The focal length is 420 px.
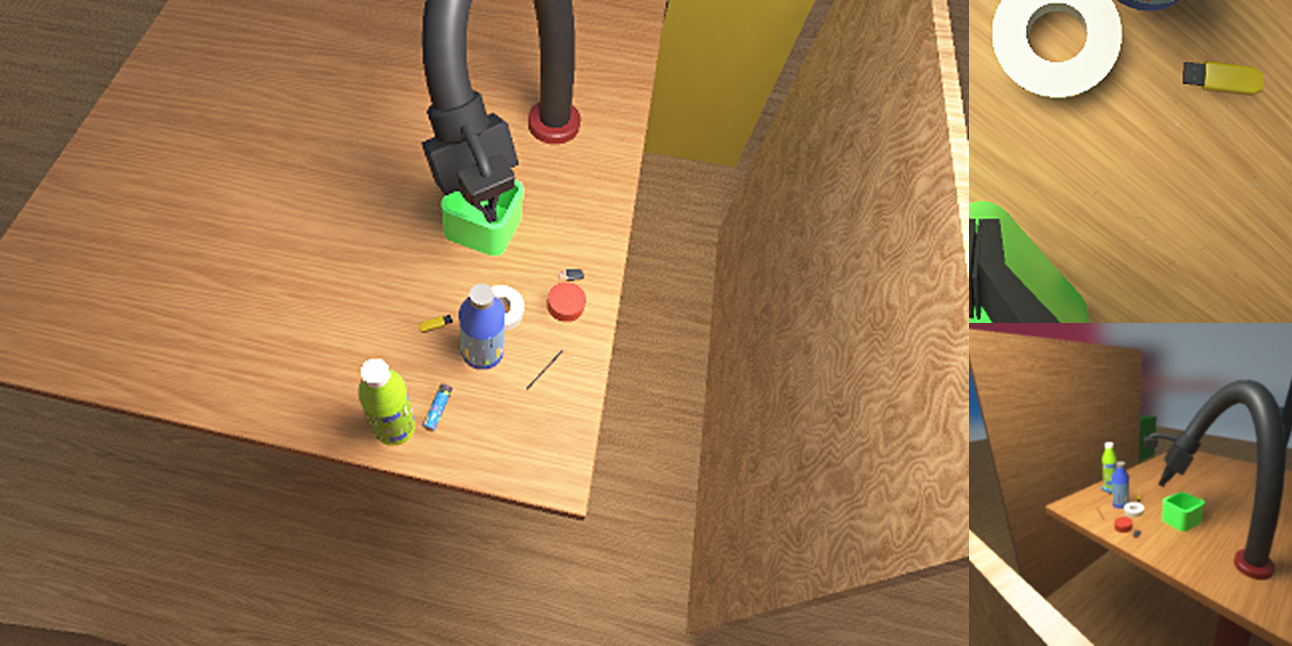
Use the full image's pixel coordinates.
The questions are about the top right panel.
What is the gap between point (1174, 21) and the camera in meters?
0.234

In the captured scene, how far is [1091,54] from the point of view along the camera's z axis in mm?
209

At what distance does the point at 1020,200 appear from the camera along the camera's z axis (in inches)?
9.03

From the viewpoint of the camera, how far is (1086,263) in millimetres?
239

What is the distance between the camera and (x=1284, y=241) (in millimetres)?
260
